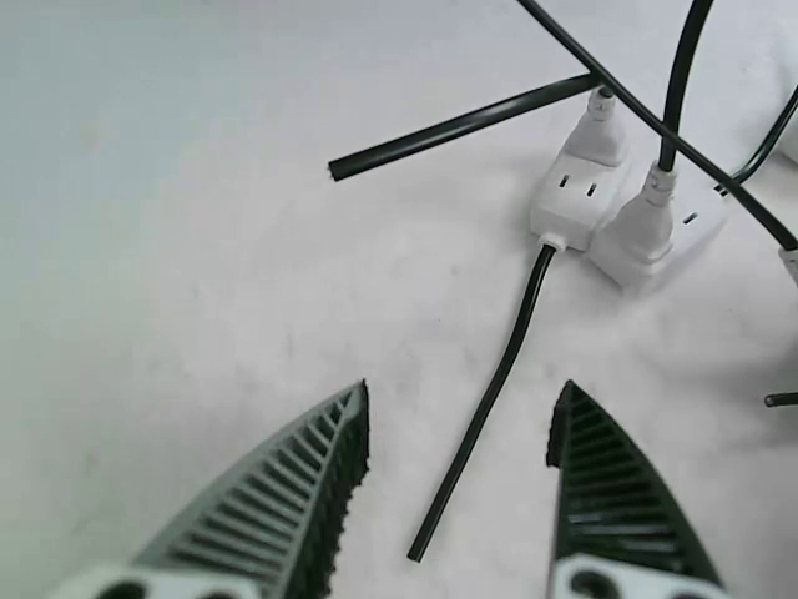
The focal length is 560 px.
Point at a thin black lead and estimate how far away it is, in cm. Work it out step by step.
Pixel: (499, 376)
Endpoints: (416, 560), (553, 246)
Apparent size = √((553 − 416)² + (560 − 246)²) = 343 px
Real size ≈ 13.8 cm
Distance from the camera = focal length × real size / apparent size = 560 × 13.8 / 343 = 22.5 cm
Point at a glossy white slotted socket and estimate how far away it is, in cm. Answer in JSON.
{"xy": [576, 187], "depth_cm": 24.3}
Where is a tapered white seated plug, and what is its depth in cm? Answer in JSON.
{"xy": [642, 225], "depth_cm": 21.1}
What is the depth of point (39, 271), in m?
0.285
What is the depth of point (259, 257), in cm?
27.2
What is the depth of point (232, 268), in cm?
27.0
